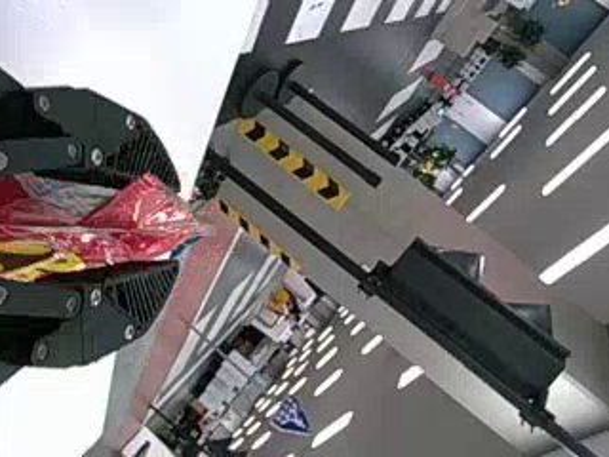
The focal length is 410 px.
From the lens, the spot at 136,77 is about 1.2 ft away.
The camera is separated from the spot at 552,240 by 14.7 ft.
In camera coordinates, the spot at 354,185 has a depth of 8.3 ft.
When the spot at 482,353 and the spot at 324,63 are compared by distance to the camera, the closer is the spot at 482,353.
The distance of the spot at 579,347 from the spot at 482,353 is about 4.3 ft.
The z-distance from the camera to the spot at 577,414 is 7.4 ft.
